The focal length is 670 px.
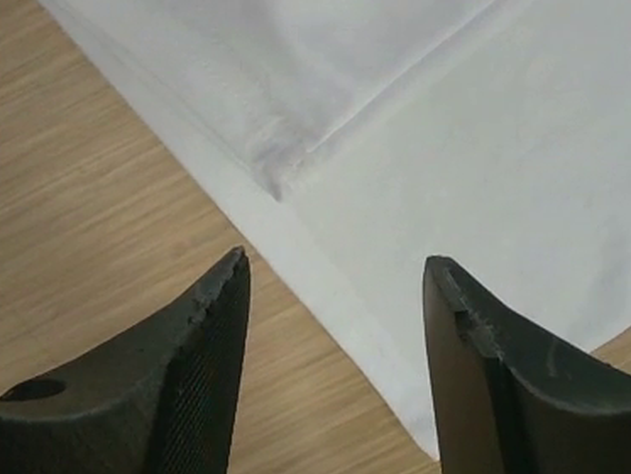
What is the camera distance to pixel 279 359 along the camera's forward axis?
0.913 ft

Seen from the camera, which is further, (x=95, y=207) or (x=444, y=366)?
(x=95, y=207)

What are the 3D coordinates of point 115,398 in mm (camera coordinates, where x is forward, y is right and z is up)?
(71, -20, -16)

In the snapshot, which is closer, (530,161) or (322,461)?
(530,161)

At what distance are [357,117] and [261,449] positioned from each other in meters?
0.168

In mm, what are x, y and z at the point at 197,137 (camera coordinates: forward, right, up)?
(210, -37, 31)

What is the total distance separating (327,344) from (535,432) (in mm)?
219

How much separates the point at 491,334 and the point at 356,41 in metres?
0.130

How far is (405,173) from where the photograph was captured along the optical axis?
0.773 ft

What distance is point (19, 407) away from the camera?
0.236ft

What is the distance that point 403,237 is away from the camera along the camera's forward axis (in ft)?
0.830

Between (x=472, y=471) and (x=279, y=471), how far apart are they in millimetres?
248

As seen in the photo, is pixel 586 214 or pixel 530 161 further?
pixel 586 214

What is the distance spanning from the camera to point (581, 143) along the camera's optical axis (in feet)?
0.802

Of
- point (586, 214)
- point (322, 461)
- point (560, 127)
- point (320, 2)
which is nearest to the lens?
point (320, 2)

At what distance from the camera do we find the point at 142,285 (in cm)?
24.0

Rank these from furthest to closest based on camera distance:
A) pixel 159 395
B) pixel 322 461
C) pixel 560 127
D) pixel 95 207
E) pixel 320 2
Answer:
pixel 322 461 > pixel 560 127 > pixel 95 207 > pixel 320 2 > pixel 159 395

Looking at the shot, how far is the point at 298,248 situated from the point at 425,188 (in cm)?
5.1

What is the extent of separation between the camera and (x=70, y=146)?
203mm

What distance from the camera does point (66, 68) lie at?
0.189 meters

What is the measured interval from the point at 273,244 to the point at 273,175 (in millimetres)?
29

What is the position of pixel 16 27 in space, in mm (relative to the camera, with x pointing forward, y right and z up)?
(179, -81, 56)

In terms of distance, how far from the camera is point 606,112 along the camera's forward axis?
238 mm
